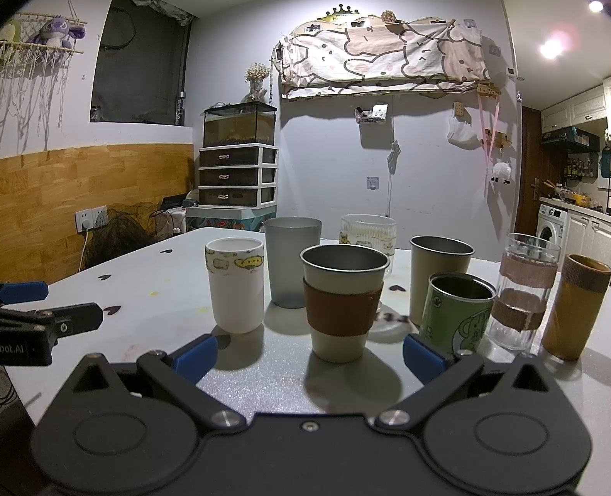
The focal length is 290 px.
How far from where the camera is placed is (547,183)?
2303mm

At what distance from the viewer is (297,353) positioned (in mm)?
288

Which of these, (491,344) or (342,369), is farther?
(491,344)

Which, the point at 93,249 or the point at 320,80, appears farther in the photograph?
the point at 320,80

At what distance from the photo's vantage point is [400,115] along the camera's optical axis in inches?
44.20

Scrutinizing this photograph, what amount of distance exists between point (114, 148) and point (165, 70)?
24.78 inches

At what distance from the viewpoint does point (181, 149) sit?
1456 mm

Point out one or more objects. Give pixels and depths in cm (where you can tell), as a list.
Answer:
- brown sleeve (342, 301): 24.2 cm
- amber cup (577, 312)
- green tin (456, 312): 23.3 cm
- plain steel cup (441, 267): 29.4 cm
- grey tumbler (291, 262): 36.1 cm
- ribbed glass goblet (368, 232)

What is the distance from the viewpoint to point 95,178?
96.8cm

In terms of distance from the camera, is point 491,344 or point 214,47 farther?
point 214,47

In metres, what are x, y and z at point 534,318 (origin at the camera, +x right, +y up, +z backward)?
(0.269, -0.079, -0.250)

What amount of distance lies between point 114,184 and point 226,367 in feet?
3.938

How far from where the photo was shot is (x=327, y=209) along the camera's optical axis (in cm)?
135.3

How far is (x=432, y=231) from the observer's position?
1199 mm

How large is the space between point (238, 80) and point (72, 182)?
0.975 metres

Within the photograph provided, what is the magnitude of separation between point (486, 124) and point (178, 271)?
1.258 metres

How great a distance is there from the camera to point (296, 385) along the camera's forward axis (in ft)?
0.783

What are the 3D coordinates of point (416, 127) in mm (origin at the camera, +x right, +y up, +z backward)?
(480, 535, -1112)
